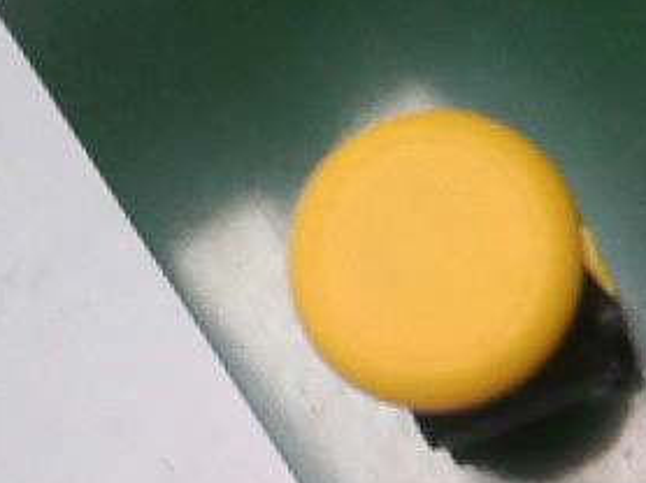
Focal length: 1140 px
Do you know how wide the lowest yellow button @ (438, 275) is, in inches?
1.2

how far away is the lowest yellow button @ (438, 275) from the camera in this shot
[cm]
11.4

